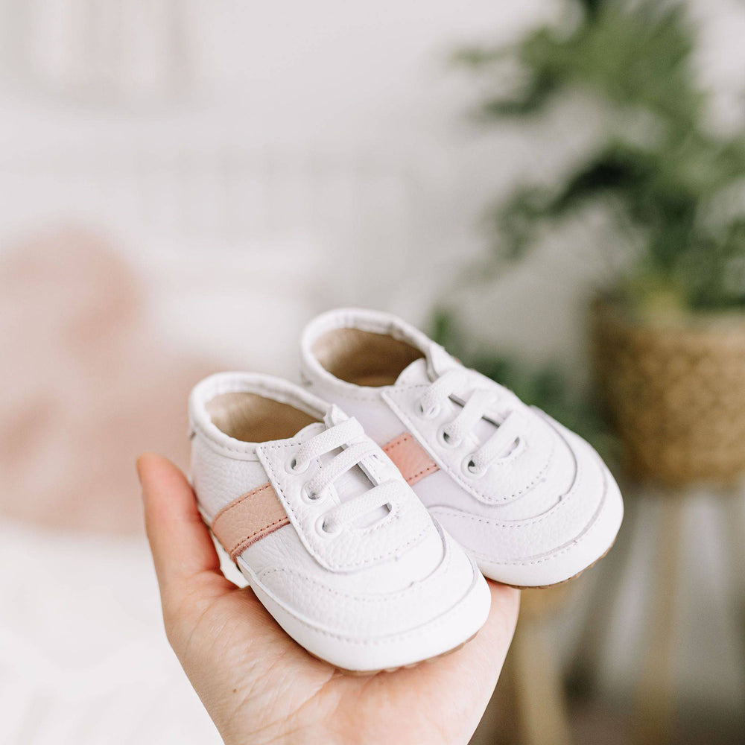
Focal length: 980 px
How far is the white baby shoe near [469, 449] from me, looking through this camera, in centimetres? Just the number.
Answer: 28.3
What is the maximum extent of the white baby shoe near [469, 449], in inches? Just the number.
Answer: 4.3
